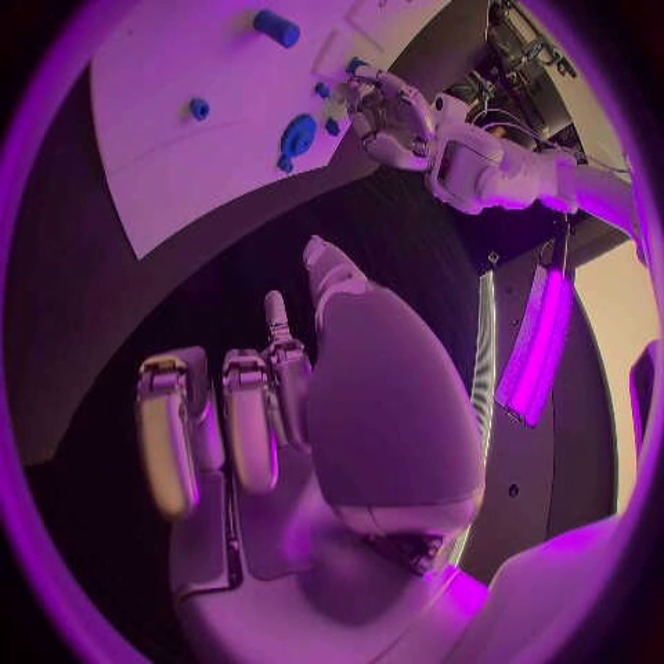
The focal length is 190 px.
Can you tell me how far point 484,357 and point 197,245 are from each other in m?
2.105

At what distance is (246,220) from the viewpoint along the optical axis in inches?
12.86

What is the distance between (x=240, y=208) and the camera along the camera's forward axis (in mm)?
278

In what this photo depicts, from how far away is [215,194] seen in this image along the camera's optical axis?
0.196 meters

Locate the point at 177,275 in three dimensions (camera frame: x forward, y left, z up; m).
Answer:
(0.257, 0.259, 0.078)

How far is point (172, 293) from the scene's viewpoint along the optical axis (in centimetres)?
26.9

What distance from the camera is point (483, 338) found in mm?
1513

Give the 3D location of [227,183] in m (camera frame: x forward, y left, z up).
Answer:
(0.199, 0.133, 0.159)

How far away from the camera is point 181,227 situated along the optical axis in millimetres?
184

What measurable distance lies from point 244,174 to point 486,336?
2.188 m

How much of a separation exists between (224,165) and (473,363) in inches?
80.24

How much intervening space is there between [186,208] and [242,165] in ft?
0.282

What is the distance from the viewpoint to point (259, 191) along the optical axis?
0.286m

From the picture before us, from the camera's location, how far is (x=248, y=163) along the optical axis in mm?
200

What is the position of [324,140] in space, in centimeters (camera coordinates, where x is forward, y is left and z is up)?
(27.8, 0.4, 28.6)

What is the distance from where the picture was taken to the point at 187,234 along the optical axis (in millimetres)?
214
